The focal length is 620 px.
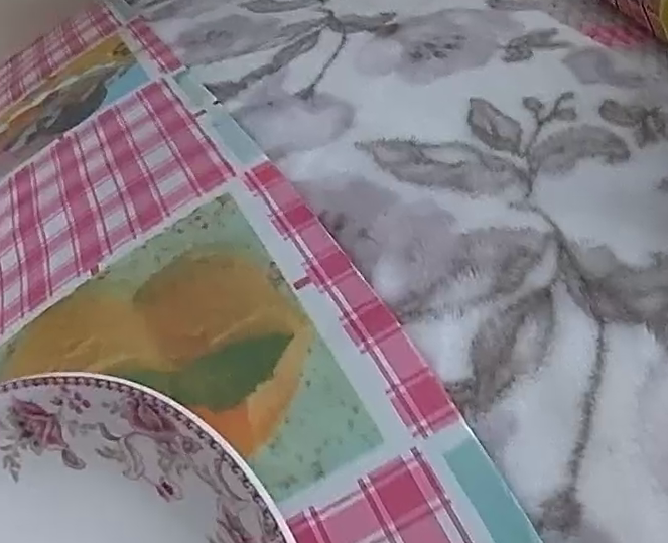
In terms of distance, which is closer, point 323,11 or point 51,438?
point 51,438

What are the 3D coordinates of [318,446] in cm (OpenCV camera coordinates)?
(-0.4, 4.3, 14.7)

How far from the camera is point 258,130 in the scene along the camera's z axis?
249 millimetres

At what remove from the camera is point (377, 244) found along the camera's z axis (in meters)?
0.186

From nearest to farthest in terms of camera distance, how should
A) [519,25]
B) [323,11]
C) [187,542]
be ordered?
[187,542], [519,25], [323,11]

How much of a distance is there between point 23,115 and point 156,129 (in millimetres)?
150

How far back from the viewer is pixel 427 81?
0.790 feet

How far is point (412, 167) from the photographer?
206 mm

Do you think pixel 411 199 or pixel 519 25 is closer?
pixel 411 199

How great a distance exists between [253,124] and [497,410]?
16.2 cm

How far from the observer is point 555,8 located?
26.9cm

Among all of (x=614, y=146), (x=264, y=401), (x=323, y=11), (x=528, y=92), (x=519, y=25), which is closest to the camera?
(x=264, y=401)

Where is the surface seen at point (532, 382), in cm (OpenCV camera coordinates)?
(4.8, 2.4, 14.3)

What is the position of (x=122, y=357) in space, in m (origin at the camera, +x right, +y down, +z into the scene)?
(-0.067, 0.025, 0.187)

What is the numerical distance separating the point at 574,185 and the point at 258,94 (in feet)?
0.477

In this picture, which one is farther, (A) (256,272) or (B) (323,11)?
(B) (323,11)

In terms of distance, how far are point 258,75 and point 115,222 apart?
9.9 cm

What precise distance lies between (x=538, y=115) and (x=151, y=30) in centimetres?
26.8

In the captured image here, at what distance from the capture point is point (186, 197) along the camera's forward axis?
0.230 m

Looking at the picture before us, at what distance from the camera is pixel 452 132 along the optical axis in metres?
0.213

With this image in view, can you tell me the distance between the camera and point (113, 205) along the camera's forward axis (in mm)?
248

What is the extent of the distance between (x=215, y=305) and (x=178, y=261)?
0.029m

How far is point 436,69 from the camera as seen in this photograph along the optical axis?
24.5 cm
